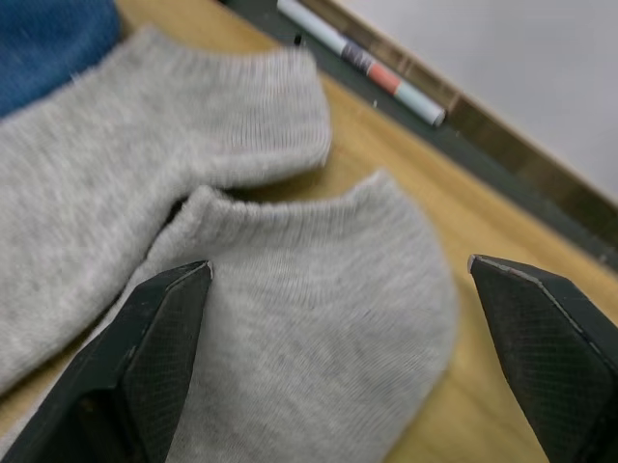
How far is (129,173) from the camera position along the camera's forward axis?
123mm

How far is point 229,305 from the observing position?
0.342 feet

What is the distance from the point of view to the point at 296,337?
0.339 feet

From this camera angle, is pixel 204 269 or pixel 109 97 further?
pixel 109 97

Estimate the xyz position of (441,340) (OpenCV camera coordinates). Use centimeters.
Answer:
(3.7, 3.1, 10.5)

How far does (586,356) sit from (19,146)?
16.7 centimetres

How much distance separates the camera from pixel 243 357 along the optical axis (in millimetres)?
99

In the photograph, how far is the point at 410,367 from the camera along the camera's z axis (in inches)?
4.00

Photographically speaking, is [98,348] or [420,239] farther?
[420,239]

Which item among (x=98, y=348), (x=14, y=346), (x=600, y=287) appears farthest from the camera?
(x=600, y=287)

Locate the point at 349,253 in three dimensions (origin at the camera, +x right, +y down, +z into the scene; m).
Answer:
(0.012, 0.007, 0.115)

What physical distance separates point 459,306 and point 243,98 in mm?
111

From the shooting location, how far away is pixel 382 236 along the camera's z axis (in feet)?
0.392

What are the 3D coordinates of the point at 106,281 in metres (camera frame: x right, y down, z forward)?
(-0.057, 0.015, 0.105)

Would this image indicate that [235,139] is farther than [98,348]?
Yes

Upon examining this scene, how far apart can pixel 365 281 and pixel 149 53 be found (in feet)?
0.438

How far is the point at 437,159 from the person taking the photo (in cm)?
15.3

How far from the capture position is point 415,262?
0.379ft

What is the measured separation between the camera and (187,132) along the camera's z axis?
0.446 ft

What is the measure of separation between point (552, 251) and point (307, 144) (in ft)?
0.325

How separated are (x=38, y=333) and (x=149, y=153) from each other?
6.4cm

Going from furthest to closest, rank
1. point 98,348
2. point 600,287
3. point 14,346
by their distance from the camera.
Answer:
point 600,287
point 14,346
point 98,348

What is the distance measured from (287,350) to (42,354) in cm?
6.3
